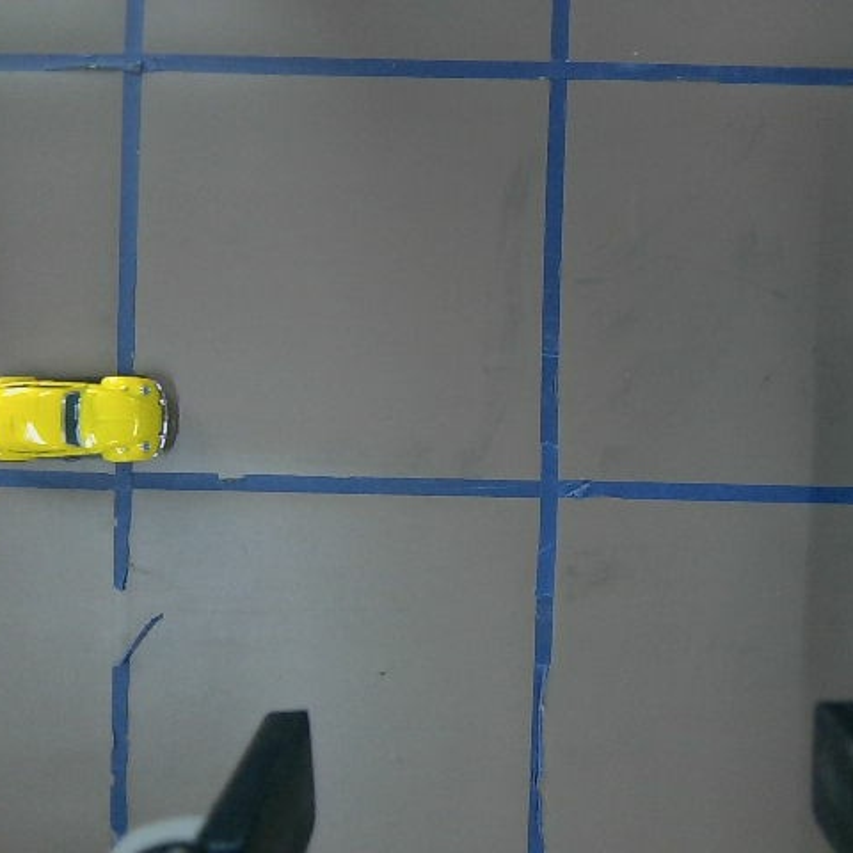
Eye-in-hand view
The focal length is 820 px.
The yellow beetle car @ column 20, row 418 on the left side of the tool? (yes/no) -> yes
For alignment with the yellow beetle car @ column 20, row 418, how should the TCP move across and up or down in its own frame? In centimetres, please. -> left: 27.0 and up: 3.6
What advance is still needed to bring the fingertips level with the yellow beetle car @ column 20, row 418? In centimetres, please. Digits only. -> 28.9
